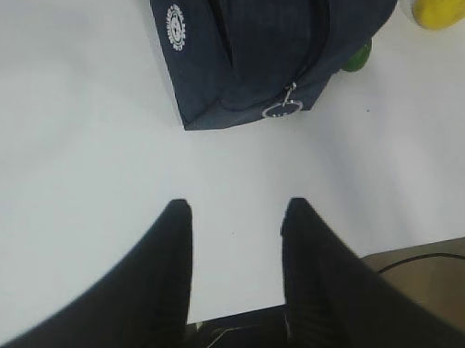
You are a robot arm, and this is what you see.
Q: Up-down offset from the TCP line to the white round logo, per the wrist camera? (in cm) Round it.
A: up by 1 centimetre
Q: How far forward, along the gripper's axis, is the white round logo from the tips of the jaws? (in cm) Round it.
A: approx. 26 centimetres
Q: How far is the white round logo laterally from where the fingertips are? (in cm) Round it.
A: left by 5 centimetres
